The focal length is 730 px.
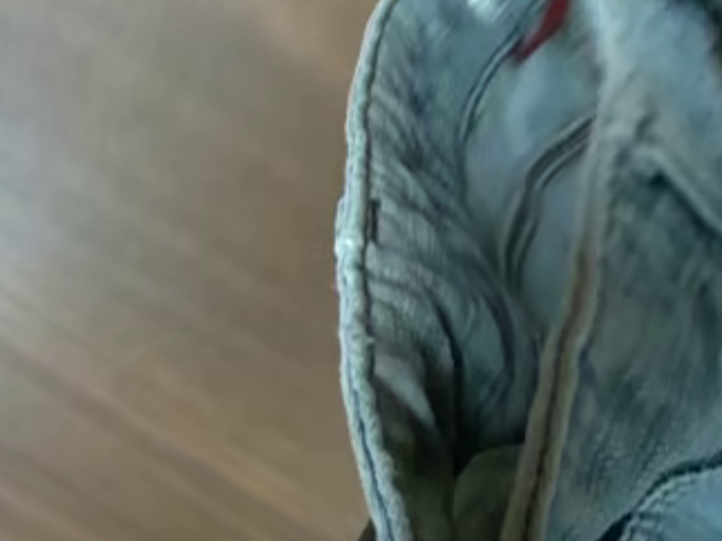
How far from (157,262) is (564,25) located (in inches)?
6.29

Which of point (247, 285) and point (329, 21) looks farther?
point (247, 285)

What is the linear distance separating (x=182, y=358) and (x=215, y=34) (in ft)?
0.386

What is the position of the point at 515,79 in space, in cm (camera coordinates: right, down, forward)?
(5.0, -6.2, 23.1)

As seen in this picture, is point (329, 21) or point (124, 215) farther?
point (124, 215)

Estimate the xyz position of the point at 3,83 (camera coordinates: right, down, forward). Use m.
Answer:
(-0.112, -0.059, 0.245)

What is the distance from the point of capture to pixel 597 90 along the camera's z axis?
227mm

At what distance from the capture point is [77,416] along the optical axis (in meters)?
0.292

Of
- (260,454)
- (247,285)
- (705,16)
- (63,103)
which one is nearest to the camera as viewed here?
(705,16)

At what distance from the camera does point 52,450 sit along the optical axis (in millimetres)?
298

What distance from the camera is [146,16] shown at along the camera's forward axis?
0.235m

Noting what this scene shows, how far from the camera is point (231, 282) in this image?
0.267 m

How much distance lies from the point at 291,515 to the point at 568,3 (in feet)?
0.736

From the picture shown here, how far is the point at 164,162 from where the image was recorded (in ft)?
0.825

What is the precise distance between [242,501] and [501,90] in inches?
7.61

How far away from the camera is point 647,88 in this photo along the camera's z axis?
0.225 meters

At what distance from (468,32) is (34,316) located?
0.182m

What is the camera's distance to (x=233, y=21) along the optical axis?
0.234 metres

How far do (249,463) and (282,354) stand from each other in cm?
5.2

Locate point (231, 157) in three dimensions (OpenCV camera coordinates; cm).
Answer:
(-4.2, -3.8, 25.0)

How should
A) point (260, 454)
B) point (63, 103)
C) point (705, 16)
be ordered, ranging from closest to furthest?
point (705, 16), point (63, 103), point (260, 454)

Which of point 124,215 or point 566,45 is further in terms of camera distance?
point 124,215

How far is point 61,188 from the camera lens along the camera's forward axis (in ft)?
0.843
